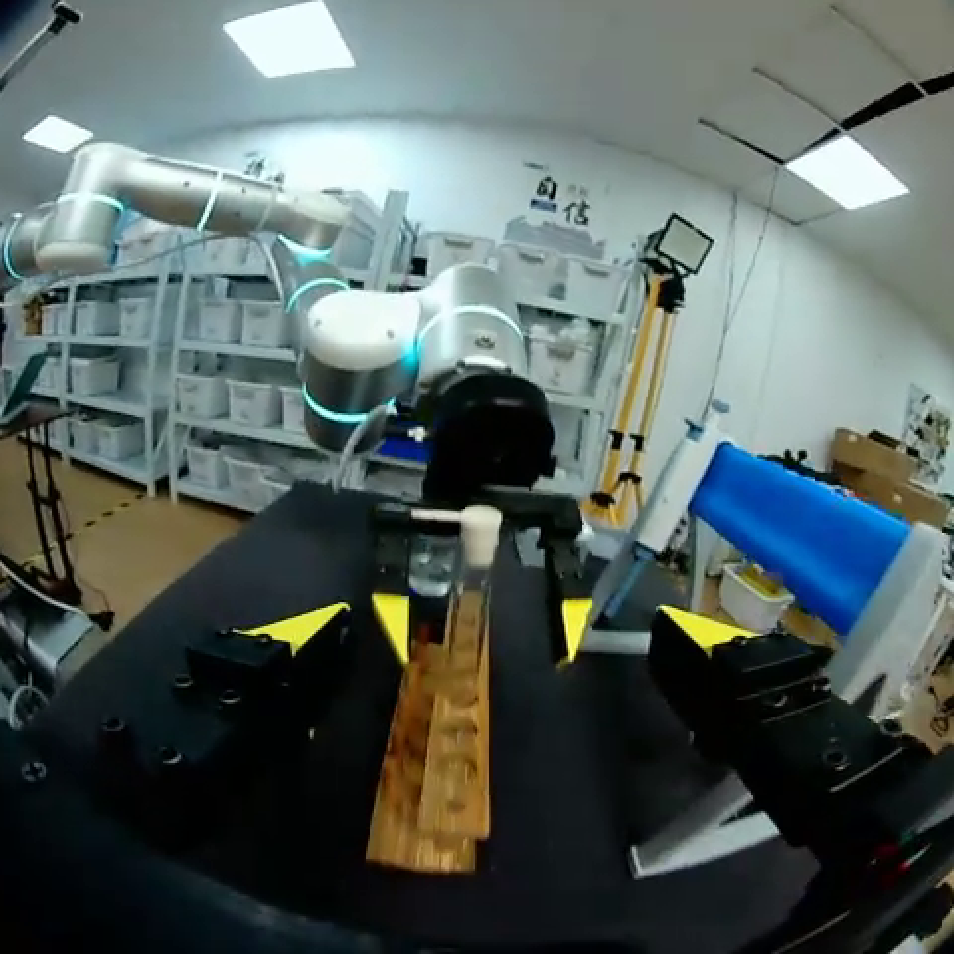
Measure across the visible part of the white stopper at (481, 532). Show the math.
Actual size ≈ 3.1 cm
Opposite edges: (481, 505), (481, 567)
Apparent size = 567 - 505 = 62 px
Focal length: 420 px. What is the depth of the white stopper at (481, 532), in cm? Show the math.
Depth = focal length * actual size / apparent size = 420 * 3.1 / 62 = 21.0 cm
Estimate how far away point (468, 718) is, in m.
0.227
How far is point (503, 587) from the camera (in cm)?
55.8
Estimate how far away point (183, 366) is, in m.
2.030
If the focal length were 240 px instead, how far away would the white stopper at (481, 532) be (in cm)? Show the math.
Depth = focal length * actual size / apparent size = 240 * 3.1 / 62 = 12.0 cm
